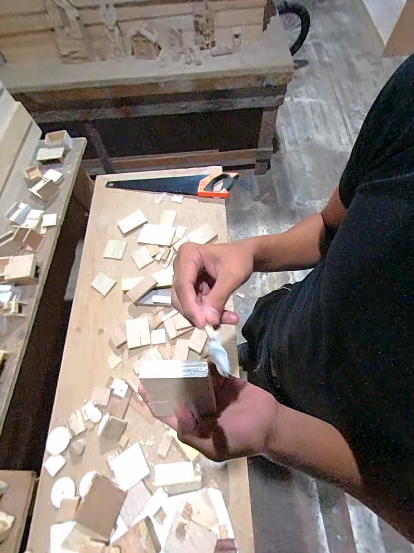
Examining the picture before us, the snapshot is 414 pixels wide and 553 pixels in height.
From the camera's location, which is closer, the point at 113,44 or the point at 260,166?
the point at 113,44

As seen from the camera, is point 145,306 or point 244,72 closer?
point 145,306

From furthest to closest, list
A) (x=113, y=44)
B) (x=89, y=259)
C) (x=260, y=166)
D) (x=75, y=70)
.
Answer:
(x=260, y=166) → (x=75, y=70) → (x=113, y=44) → (x=89, y=259)

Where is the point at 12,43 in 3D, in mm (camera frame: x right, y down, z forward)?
(-1007, -1204, 1264)

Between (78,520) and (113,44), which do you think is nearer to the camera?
(78,520)

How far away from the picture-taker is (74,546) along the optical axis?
1.753 feet

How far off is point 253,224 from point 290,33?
176.7cm

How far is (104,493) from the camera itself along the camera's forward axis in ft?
1.91

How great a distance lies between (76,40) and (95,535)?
1.92 metres

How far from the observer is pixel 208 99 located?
133.6 centimetres

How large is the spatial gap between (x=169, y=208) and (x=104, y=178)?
33.2 cm

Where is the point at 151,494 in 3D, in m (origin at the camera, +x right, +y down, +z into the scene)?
(-0.132, 0.522, 0.585)

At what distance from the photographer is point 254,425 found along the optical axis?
250 millimetres

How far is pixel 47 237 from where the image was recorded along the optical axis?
0.87 m

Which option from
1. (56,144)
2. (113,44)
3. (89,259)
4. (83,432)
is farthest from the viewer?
(113,44)

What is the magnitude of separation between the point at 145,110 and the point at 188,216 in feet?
3.05

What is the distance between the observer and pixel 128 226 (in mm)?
888

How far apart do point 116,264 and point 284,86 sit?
4.562 feet

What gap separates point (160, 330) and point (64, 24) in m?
1.49

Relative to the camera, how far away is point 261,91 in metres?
1.39

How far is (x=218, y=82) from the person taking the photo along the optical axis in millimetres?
1278

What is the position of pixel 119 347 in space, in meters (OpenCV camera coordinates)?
(-0.260, 0.209, 0.721)

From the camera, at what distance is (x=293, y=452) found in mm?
252
